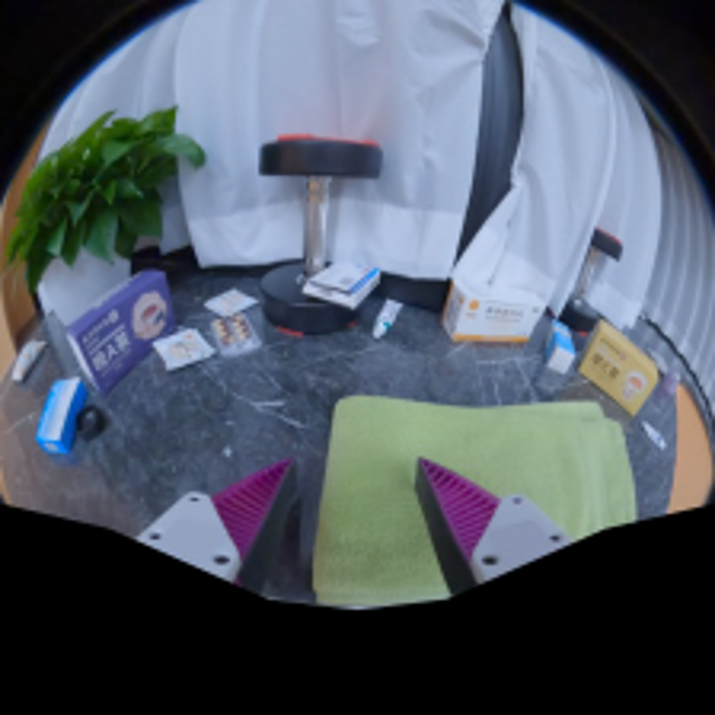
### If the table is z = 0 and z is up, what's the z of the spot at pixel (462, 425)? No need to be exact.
1 inch

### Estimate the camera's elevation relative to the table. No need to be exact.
9 inches

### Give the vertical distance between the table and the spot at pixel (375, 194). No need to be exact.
7 inches

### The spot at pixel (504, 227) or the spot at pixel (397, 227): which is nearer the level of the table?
the spot at pixel (397, 227)

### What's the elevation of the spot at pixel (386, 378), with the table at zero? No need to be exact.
0 inches

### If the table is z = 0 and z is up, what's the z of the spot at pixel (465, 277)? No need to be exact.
3 inches

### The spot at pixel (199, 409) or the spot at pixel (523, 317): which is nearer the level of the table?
the spot at pixel (199, 409)

